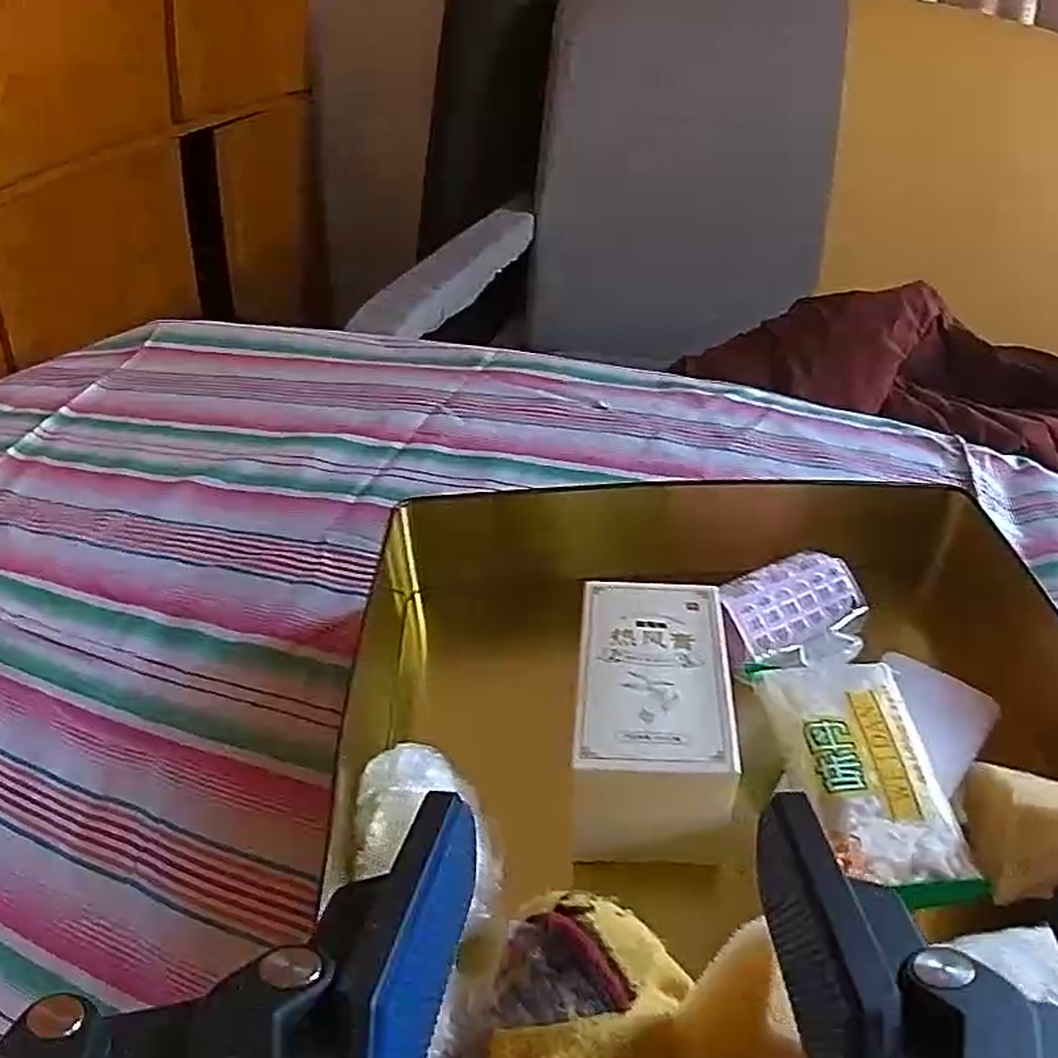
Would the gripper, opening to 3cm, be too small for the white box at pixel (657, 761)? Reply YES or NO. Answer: YES
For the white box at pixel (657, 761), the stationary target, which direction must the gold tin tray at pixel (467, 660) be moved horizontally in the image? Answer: right
